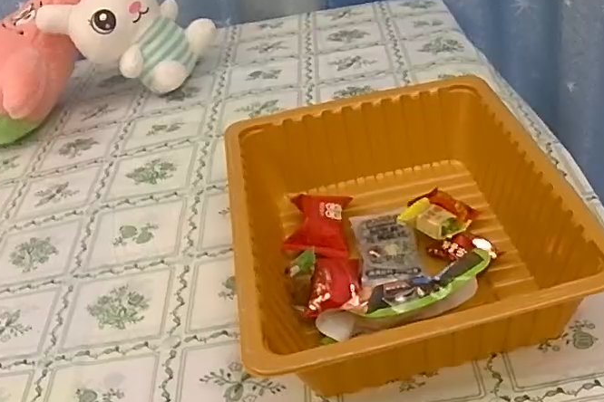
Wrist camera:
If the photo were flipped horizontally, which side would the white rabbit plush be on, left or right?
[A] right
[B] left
[A]
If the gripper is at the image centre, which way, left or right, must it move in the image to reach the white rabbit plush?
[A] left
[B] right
[A]
